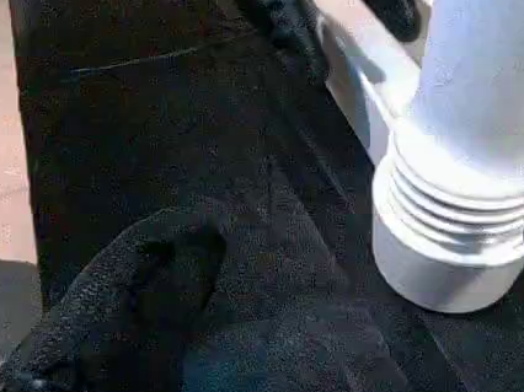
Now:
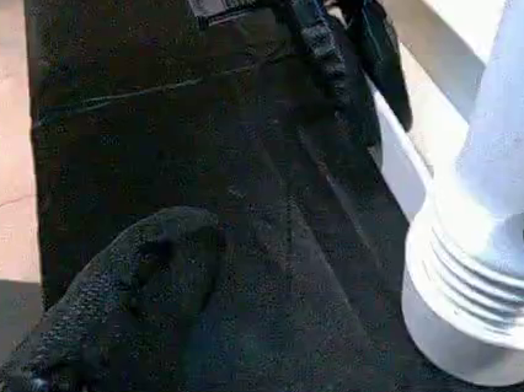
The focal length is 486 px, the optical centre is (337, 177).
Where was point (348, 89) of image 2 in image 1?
moved
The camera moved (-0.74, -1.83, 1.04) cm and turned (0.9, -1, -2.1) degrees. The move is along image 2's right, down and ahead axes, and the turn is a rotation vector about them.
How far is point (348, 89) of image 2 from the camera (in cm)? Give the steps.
Match in image 1: it moved, so can't triangulate
Depth by eye ≈ 21.9 cm
